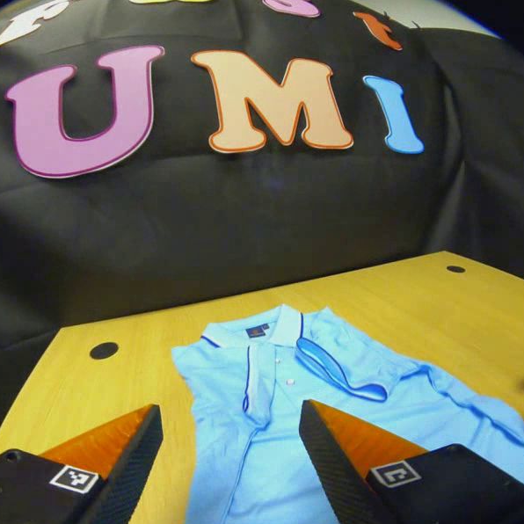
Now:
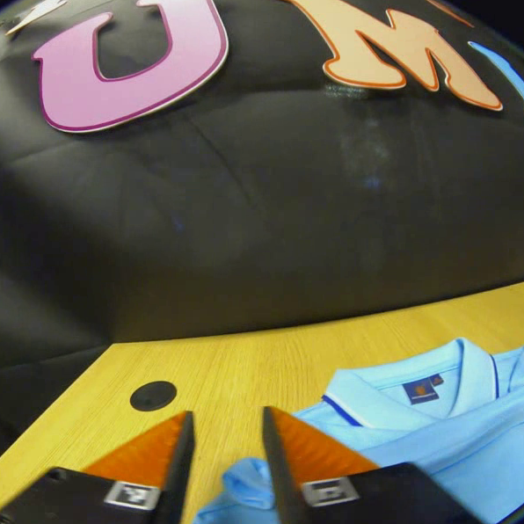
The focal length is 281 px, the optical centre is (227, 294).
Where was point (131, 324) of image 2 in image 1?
[74, 312]
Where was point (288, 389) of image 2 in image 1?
[184, 337]
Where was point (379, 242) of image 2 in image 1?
[234, 251]
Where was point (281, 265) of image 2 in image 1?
[174, 267]
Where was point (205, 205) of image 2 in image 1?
[128, 233]
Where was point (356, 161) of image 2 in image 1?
[220, 204]
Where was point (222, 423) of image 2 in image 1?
[149, 358]
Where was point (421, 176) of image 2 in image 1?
[264, 209]
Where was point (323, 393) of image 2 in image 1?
[201, 335]
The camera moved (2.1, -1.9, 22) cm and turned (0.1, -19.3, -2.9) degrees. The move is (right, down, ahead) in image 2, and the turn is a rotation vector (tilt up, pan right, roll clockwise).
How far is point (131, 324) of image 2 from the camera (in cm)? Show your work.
In image 1: (74, 312)
Lens distortion: too large to triangulate
Estimated depth ≈ 38.0 cm
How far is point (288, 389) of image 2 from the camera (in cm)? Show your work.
In image 1: (184, 337)
Lens distortion: too large to triangulate
Estimated depth ≈ 24.7 cm
